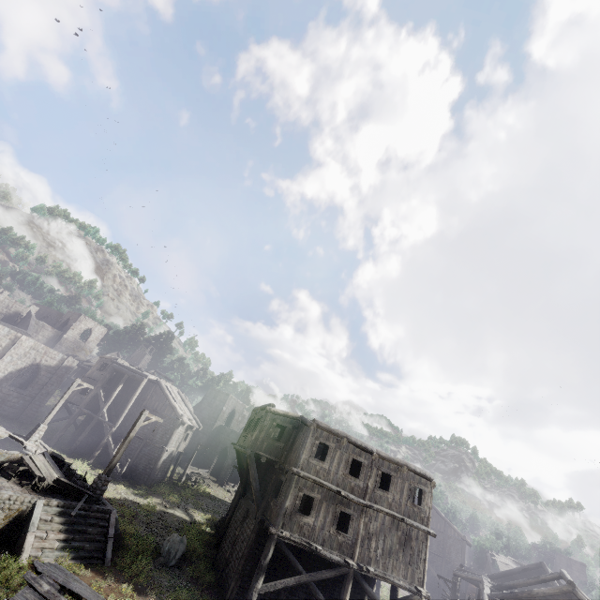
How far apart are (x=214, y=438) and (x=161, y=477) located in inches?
533

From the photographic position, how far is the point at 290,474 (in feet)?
55.0

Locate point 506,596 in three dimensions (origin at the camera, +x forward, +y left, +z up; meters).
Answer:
(20.28, -13.98, -20.06)

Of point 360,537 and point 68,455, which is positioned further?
point 68,455

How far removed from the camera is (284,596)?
15953 mm

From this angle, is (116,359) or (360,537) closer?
(360,537)

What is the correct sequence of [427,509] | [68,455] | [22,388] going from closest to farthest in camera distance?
[427,509] → [68,455] → [22,388]

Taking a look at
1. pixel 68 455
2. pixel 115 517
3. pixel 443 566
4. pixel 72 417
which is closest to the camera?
pixel 115 517

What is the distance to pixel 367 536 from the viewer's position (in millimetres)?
16594

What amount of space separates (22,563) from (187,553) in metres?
9.71

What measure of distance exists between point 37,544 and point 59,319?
220ft

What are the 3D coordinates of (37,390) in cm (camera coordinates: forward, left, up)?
(3334, 2923, -1006)

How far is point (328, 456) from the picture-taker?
17.6 meters

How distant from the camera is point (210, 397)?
4791 centimetres

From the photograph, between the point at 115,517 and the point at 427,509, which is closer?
the point at 115,517

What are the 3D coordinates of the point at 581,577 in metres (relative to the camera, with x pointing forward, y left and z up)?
(51.12, -48.01, -47.37)

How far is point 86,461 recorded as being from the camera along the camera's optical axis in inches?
1151

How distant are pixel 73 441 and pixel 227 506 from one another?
17.9 m

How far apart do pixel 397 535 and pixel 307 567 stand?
5.35 m

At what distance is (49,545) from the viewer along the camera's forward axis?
12430 mm

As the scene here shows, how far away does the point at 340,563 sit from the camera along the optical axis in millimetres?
15562

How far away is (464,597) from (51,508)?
54.4 metres

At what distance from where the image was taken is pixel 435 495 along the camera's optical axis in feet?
241
